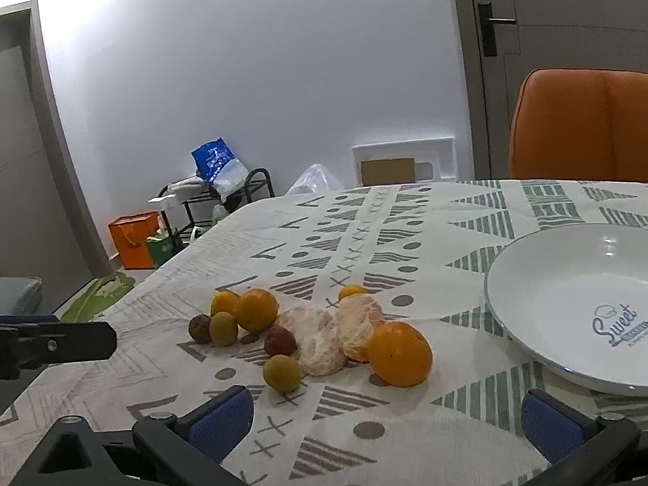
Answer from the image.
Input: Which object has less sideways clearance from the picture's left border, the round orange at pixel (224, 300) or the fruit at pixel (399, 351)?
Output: The round orange
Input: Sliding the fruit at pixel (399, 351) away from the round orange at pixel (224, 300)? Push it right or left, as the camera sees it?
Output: Right
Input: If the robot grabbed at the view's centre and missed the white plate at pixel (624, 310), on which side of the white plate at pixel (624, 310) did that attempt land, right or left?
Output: Left
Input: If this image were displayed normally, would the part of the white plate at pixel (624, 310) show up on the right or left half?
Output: Right
